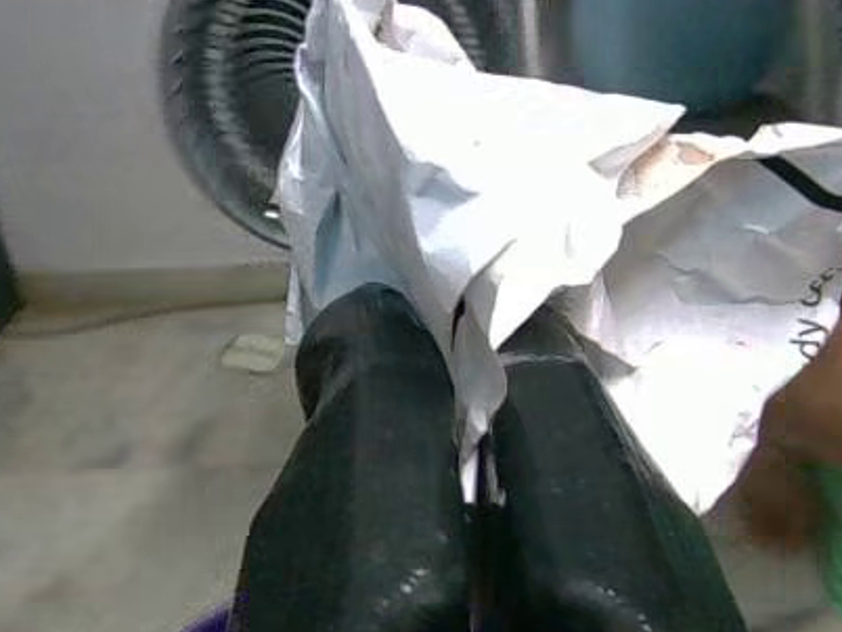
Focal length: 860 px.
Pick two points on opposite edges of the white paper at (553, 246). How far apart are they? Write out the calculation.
True span ≈ 7.3 cm
Endpoints: (286, 150), (820, 342)
Span in the image = √((820 − 286)² + (342 − 150)²) = 567 px
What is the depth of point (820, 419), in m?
0.67
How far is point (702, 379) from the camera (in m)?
0.10
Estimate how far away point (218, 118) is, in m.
0.62
